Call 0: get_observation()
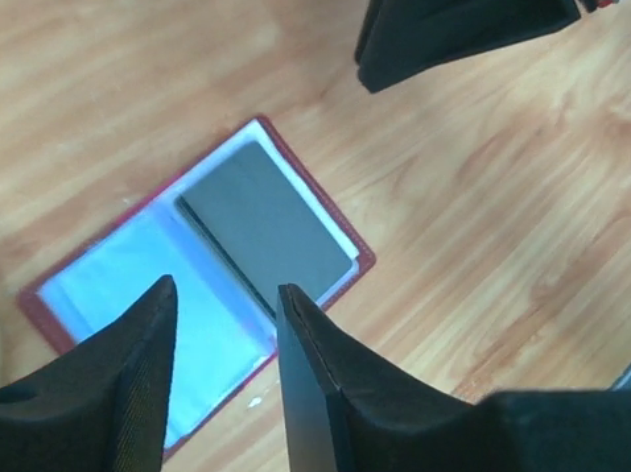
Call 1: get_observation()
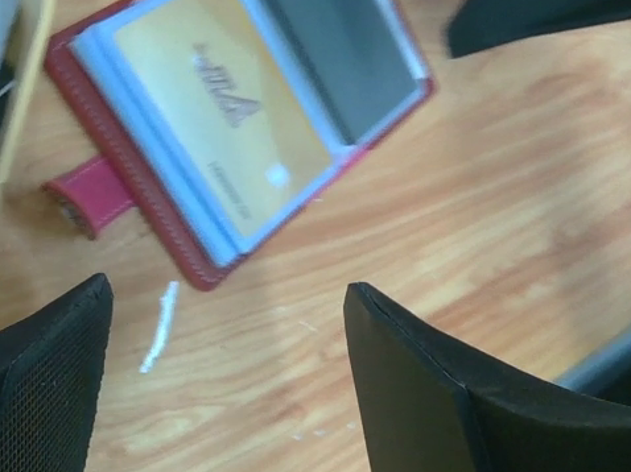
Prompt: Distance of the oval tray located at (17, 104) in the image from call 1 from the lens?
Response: As far as I can tell, the oval tray located at (17, 104) in the image from call 1 is 14.6 centimetres from the camera.

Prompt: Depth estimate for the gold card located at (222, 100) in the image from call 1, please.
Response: The gold card located at (222, 100) in the image from call 1 appears at a camera distance of 20.8 centimetres.

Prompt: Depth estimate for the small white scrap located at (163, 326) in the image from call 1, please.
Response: In camera coordinates, the small white scrap located at (163, 326) in the image from call 1 has a depth of 20.6 centimetres.

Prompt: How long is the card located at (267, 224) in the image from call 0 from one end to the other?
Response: Along its longest axis, the card located at (267, 224) in the image from call 0 measures 8.4 centimetres.

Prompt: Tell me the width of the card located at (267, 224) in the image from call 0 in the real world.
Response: The true width of the card located at (267, 224) in the image from call 0 is 5.2 centimetres.

